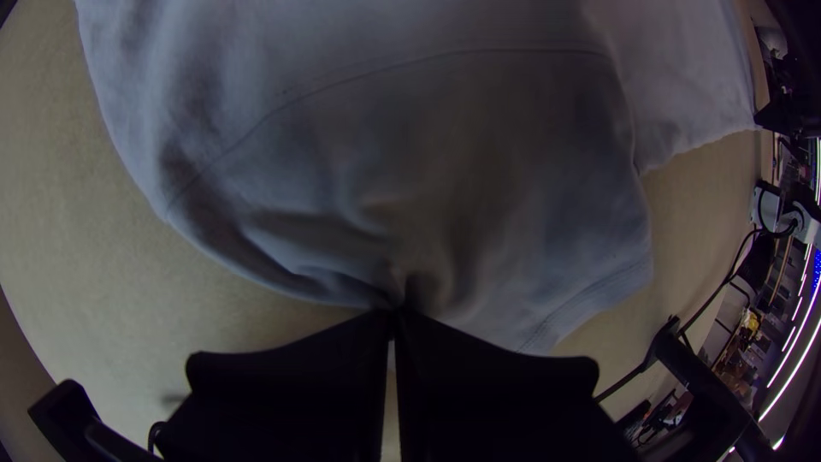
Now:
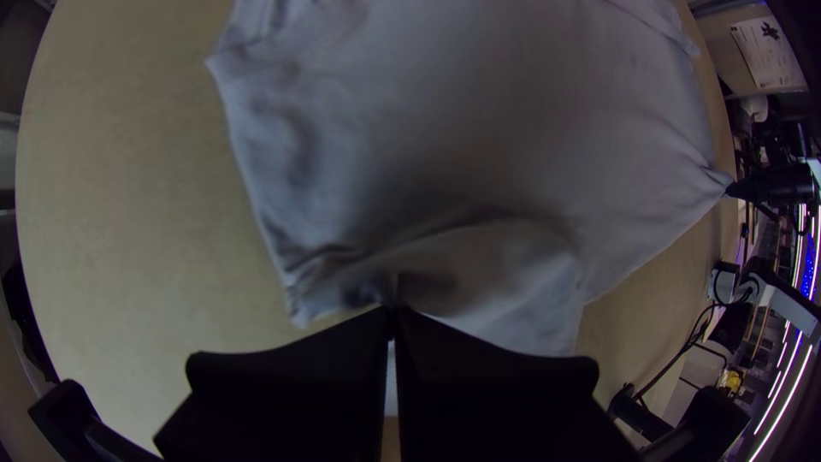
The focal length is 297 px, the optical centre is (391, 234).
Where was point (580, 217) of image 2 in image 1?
[602, 39]
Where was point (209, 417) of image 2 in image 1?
on the gripper
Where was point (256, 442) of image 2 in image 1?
on the gripper
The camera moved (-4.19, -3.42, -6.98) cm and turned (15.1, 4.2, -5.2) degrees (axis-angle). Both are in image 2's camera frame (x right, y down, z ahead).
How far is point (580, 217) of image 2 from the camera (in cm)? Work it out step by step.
Same point in image 1: (602, 39)
Lens distortion: too large to triangulate
Depth by eye ≈ 16.3 cm
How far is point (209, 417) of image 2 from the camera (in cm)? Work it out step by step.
Same point in image 1: it moves with the camera, so can't triangulate
Depth by eye ≈ 3.3 cm
